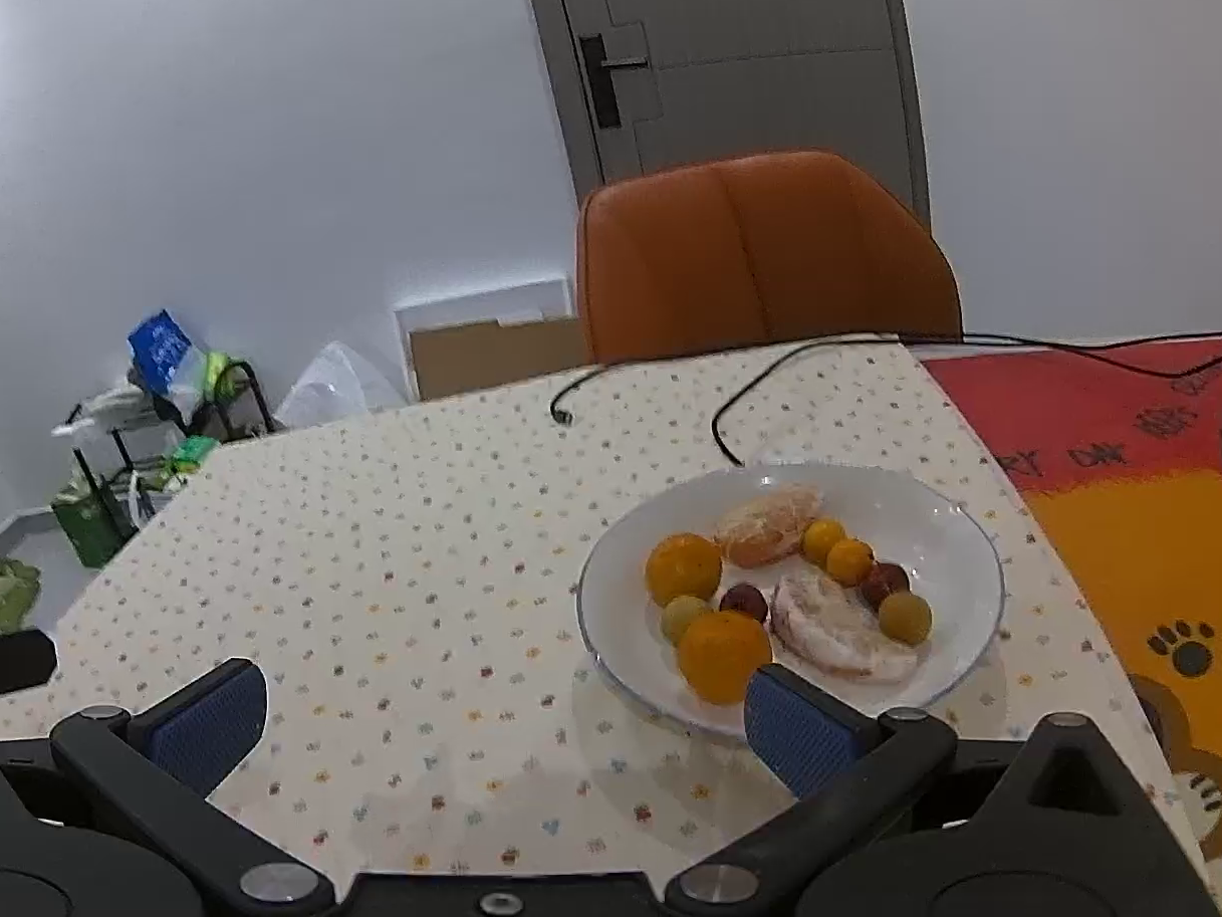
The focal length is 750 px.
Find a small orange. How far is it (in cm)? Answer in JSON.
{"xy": [722, 651], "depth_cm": 30.3}
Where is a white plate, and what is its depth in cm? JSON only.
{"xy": [918, 528], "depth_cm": 34.8}
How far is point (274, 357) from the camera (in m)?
2.037
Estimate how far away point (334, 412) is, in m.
1.838
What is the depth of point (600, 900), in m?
0.055
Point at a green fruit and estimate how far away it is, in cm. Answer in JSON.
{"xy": [683, 611], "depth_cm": 34.4}
